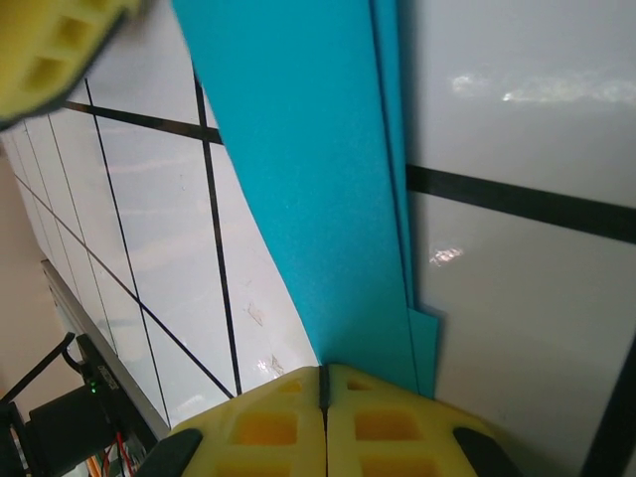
**Question:** Gripper-to-teal paper at (288, 70) alignment offset, please.
**Answer:** 0.3 inches to the left, 2.7 inches up

**Question:** How far is the tile at (535, 297) laterally from where the fingertips are?
**Answer:** 1.1 inches to the right

**Question:** In the gripper's own frame, what's the up/down move from the current aim to the tile at (535, 297)?
**Answer:** 1.6 inches up

**Question:** Along the gripper's forward direction, how far do the fingertips have left to the teal paper at (288, 70)?
**Answer:** 0.3 inches

